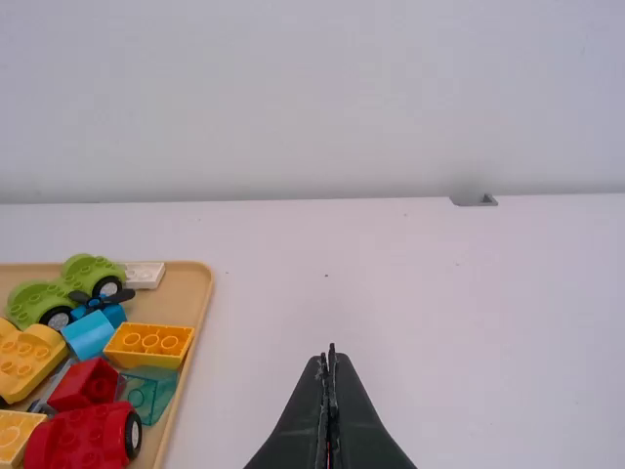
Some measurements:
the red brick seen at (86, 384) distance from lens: 10 inches
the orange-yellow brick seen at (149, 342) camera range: 12 inches
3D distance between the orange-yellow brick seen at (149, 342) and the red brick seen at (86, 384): 2 inches
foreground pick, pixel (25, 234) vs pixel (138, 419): pixel (138, 419)
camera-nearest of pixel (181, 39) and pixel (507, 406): pixel (507, 406)
